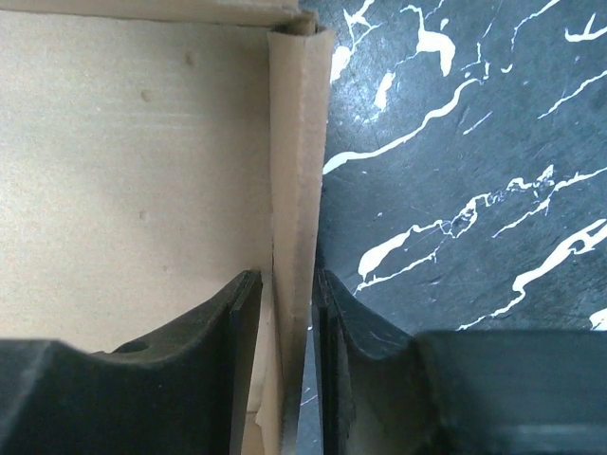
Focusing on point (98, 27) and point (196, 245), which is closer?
point (98, 27)

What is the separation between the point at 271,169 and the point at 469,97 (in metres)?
0.071

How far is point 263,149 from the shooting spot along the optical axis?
4.84 inches

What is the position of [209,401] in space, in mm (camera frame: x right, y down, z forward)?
(-20, 36, 79)

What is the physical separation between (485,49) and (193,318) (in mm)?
120

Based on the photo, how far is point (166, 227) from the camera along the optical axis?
134mm

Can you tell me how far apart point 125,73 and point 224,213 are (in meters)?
0.053

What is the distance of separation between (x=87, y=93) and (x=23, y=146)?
0.028 m

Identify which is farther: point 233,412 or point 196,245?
point 196,245

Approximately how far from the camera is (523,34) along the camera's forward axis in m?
0.117

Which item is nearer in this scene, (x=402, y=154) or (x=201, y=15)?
(x=201, y=15)

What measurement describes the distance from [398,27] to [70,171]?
11.2cm

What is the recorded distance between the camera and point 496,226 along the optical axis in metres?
0.152

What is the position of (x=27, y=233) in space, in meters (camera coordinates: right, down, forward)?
(-0.095, 0.001, 0.127)

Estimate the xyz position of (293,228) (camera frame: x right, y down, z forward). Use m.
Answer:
(-0.003, -0.001, 0.091)

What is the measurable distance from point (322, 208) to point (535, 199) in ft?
0.279

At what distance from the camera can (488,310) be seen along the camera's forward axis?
175mm

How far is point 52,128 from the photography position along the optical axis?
0.112 metres

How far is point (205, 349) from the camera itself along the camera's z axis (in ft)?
0.258

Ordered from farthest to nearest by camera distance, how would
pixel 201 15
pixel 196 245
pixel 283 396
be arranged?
pixel 196 245 → pixel 283 396 → pixel 201 15

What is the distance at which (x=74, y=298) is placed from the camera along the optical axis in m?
0.143

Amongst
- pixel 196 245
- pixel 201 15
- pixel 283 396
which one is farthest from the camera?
pixel 196 245

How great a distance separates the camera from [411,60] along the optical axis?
11.8cm
